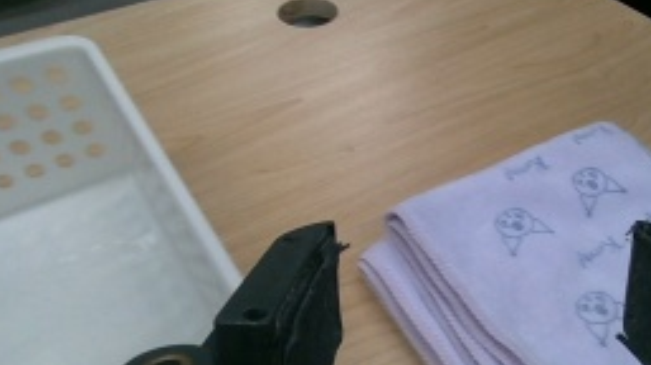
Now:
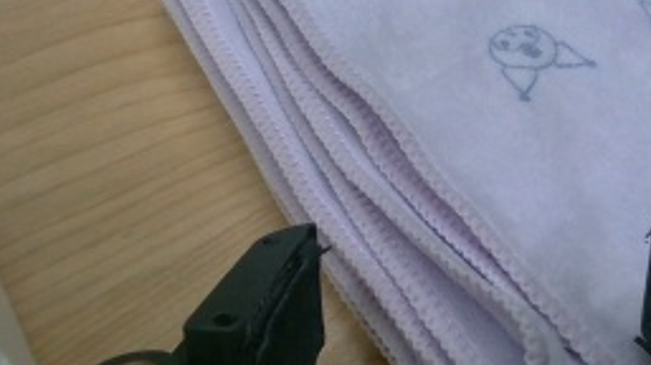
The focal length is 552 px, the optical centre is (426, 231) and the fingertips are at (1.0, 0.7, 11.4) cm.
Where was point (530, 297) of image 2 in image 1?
out of view
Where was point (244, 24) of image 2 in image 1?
[428, 300]
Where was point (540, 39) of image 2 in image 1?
[606, 301]
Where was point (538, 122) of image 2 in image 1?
[613, 360]
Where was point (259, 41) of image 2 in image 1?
[440, 313]
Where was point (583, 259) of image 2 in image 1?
out of view
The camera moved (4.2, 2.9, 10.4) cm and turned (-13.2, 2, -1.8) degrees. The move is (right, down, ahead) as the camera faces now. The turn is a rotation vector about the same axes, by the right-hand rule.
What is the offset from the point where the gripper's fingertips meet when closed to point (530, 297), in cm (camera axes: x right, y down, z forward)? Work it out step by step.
Match in image 1: out of view, so can't triangulate
Depth ≈ 11.0 cm
Right of the camera = (x − centre x) × depth / focal length = (530 − 426) × 11.0 / 552 = 2.1 cm
Down from the camera = (y − centre y) × depth / focal length = (297 − 231) × 11.0 / 552 = 1.3 cm
Offset = (right, down, depth) − fingertips = (2.1, 1.3, 11.0) − (1.0, 0.7, 11.4) = (1.1, 0.6, -0.4) cm
Between the fingers? yes
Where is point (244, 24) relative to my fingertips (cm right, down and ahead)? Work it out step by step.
Match in image 1: (428, 300)
Lens distortion: small
Corrected for the turn = (428, 300) rotated by (13.2, -2, 1.8) degrees = (408, 172)
Parallax in x = 408 − 244 = 164 px
Pixels from centre = 408 − 426 = -18 px
Depth = (focal length × move right − pixels from centre × move ahead) / parallax = (552 × 4.2 − (-18) × 10.4) / 164 = (2318.4 − (-187.2)) / 164 = 2505.6 / 164 = 15.3 cm
Right of the camera = (x − centre x) × depth / focal length = (244 − 426) × 15.3 / 552 = -5.0 cm
Down from the camera = (y − centre y) × depth / focal length = (24 − 231) × 15.3 / 552 = -5.7 cm
Offset = (right, down, depth) − fingertips = (-5.0, -5.7, 15.3) − (1.0, 0.7, 11.4) = (-6.0, -6.4, 3.9) cm
Between the fingers? no
